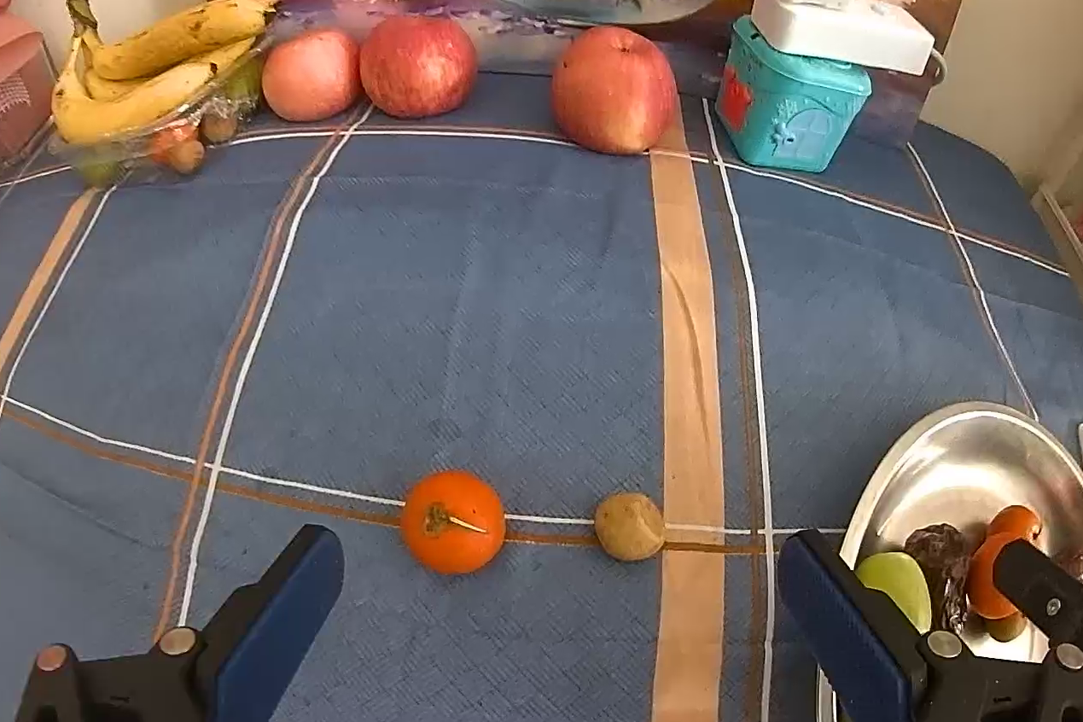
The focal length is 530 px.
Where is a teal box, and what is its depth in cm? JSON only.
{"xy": [786, 111], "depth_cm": 25.7}
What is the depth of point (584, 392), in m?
0.213
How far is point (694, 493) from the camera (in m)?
0.197
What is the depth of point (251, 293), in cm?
22.8
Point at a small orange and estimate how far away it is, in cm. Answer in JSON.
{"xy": [454, 515], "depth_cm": 16.2}
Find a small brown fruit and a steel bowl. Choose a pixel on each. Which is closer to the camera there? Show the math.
Small brown fruit: pixel (630, 527), depth ≈ 17.2 cm
Steel bowl: pixel (966, 462), depth ≈ 19.8 cm
Compare the depths: 17.2 < 19.8
Closer: small brown fruit
